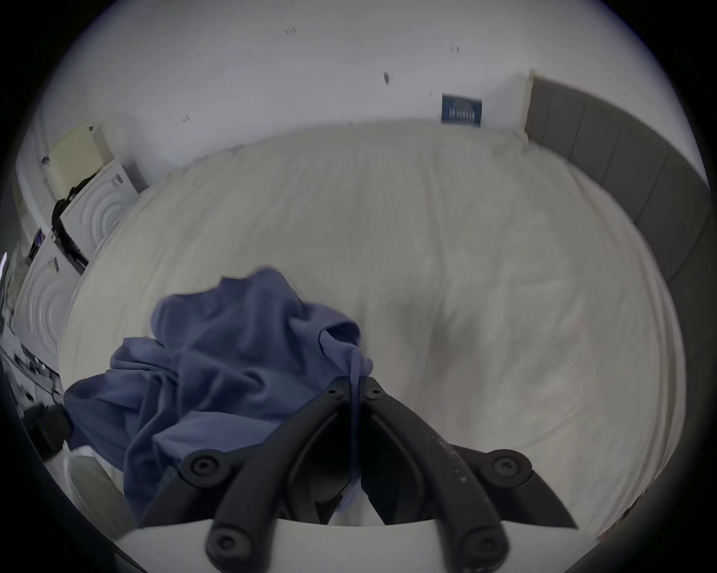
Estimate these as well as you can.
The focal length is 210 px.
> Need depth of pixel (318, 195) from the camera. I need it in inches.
Depth: 11.9 inches.
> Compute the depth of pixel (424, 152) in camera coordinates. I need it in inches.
Depth: 14.7 inches.
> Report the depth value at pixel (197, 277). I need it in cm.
It's roughly 23.6 centimeters from the lens.
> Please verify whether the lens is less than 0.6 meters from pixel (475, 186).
Yes
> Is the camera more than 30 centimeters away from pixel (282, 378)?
No
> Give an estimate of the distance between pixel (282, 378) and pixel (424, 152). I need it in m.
0.462 meters or so.
